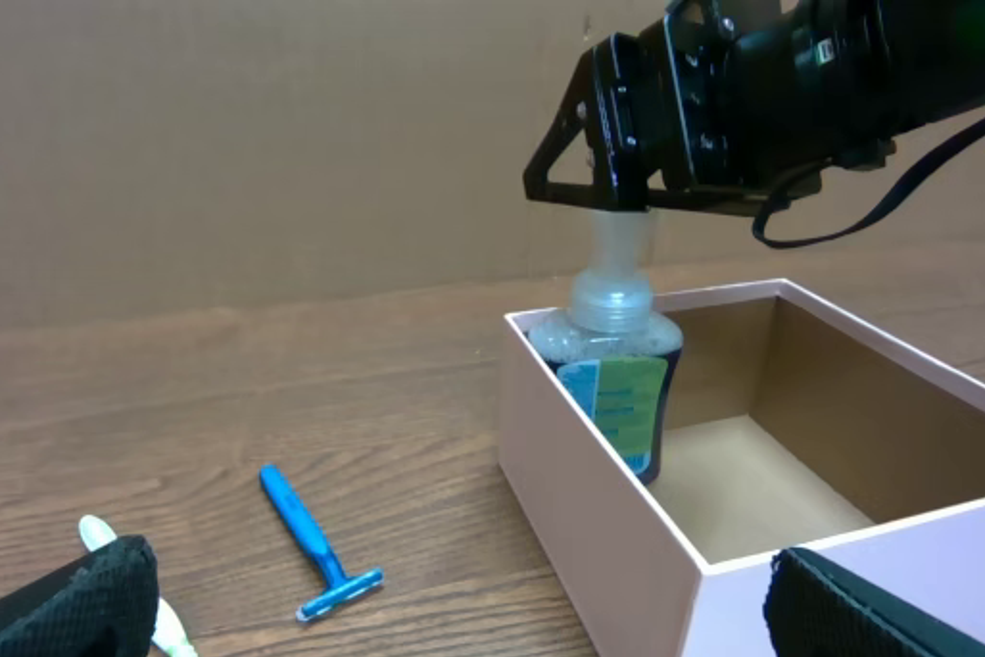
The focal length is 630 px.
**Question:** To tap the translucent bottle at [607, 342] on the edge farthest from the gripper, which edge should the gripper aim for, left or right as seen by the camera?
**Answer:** right

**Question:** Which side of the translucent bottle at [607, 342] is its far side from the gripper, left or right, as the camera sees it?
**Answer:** right

